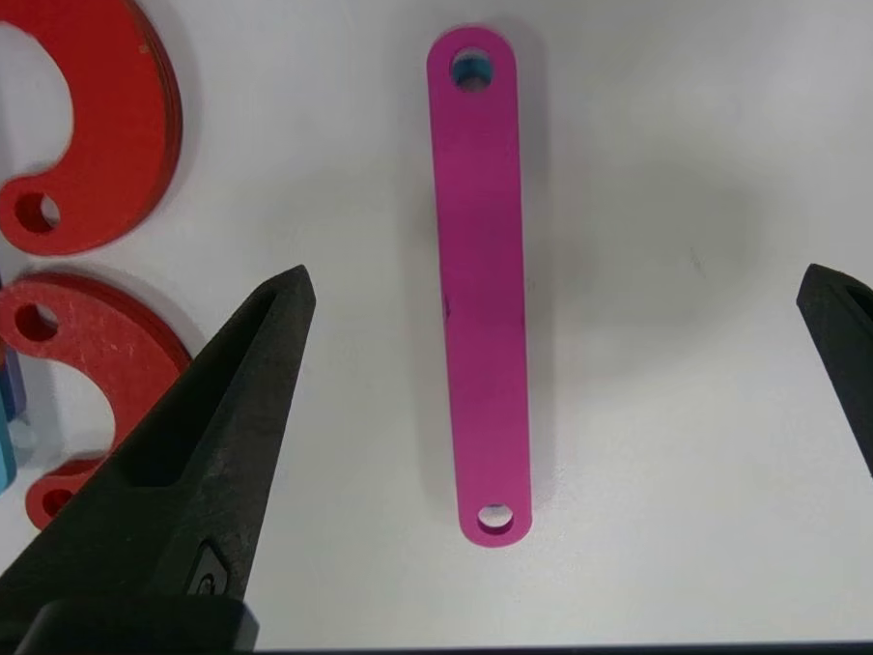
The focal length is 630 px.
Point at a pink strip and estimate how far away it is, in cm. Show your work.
Position in the image: (479, 288)
Edge pixels: (469, 26), (494, 547)
Size in the image = √((494 − 469)² + (547 − 26)²) = 522 px
Physical size ≈ 13.0 cm
Depth = focal length × physical size / size in the image = 630 × 13.0 / 522 = 15.7 cm
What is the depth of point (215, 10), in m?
0.14
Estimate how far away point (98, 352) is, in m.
0.15
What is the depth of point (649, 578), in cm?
18.7
